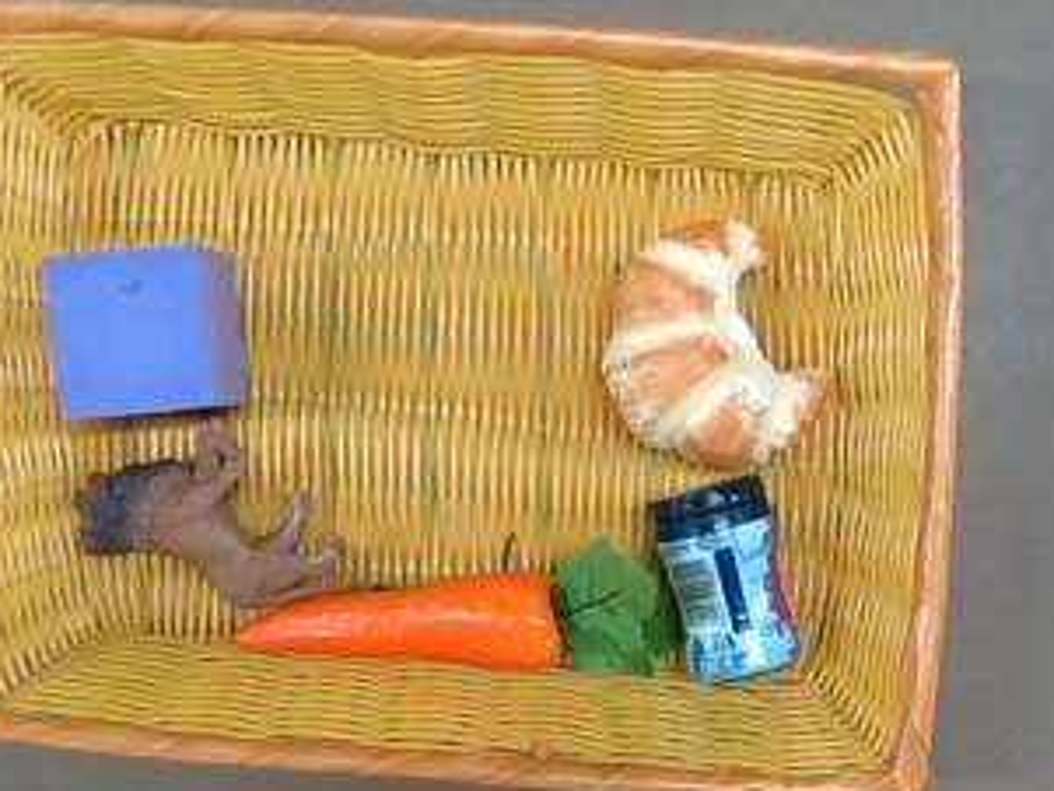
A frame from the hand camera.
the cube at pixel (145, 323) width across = 72 mm
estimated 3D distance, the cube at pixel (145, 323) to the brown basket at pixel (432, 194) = 132 mm
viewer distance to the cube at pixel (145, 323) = 518 mm
